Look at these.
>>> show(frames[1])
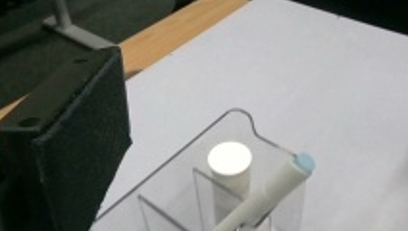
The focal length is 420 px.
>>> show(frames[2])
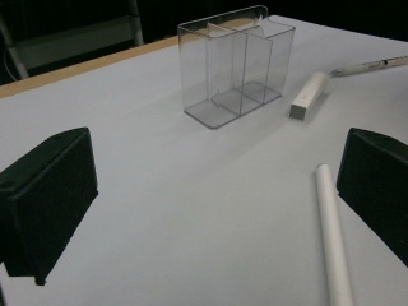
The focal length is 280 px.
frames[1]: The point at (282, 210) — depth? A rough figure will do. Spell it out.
two hundred forty-five millimetres

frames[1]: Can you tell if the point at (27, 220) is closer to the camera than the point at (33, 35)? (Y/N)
Y

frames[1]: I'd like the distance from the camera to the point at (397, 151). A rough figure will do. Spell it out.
three hundred sixty-three millimetres

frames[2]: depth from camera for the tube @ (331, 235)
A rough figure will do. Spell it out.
one hundred ninety-five millimetres

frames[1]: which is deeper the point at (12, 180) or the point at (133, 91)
the point at (133, 91)

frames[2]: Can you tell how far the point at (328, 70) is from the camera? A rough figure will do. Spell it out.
four hundred thirty-four millimetres

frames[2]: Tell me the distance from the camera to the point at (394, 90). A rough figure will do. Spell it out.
three hundred seventy-seven millimetres

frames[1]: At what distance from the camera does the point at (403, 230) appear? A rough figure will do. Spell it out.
three hundred five millimetres

